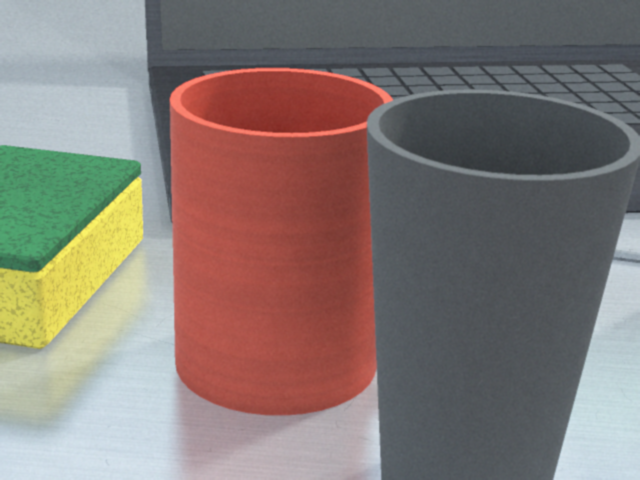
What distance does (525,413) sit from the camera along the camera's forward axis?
11.35 inches

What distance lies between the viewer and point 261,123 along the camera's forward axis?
39.0 cm

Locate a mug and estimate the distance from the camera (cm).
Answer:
[273,239], 33.6 cm

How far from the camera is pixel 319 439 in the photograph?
350 millimetres

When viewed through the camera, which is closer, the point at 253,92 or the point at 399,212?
the point at 399,212

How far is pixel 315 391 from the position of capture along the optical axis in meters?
0.361

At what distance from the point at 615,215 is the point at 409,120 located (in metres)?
0.064

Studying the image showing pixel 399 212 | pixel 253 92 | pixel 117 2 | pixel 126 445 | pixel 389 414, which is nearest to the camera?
pixel 399 212

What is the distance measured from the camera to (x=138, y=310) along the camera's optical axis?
1.385 feet

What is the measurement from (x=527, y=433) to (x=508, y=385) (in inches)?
0.71

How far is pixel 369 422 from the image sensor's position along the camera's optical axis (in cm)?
36.0

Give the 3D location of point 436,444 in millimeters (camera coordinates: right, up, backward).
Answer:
(30, -53, -296)

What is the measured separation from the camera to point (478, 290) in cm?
26.9

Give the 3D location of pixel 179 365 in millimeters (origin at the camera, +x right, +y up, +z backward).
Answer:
(-47, -42, -378)

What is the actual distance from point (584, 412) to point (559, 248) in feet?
0.401

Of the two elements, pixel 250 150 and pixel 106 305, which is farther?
pixel 106 305

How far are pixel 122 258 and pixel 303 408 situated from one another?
0.417 ft

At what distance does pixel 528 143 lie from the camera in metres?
0.315
